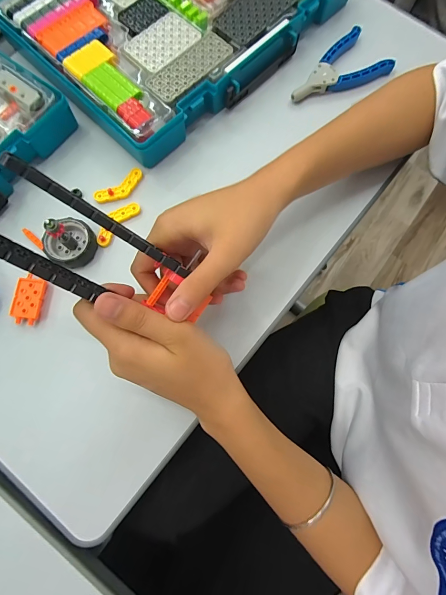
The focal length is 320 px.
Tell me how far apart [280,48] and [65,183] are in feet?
0.97

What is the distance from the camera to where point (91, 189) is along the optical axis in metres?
0.35

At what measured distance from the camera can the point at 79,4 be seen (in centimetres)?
35.4

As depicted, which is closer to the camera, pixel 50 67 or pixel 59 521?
pixel 59 521

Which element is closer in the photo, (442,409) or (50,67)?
(442,409)

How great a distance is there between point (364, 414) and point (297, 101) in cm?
36.9

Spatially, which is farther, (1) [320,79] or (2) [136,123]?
(1) [320,79]

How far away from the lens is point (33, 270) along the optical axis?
188 millimetres

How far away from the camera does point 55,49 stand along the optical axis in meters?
0.34

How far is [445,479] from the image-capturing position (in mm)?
210

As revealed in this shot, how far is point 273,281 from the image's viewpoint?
325 mm

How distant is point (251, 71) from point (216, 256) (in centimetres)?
26.8

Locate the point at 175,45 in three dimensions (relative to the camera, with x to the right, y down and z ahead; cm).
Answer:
(-5.2, -27.5, 34.6)

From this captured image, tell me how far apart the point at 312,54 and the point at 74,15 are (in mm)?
280

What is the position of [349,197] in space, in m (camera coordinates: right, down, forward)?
(0.140, -0.110, 0.350)

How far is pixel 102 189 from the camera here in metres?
0.34

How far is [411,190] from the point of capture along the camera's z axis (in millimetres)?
1067

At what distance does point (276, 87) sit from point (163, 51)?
133 millimetres

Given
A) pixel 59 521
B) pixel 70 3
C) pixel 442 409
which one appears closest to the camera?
pixel 442 409

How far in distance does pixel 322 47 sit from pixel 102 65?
270mm

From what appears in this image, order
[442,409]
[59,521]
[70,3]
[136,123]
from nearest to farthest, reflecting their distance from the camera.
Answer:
[442,409]
[59,521]
[136,123]
[70,3]

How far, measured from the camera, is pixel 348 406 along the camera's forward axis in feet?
1.22

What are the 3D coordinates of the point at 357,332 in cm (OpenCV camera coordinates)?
(16.1, 4.2, 38.1)
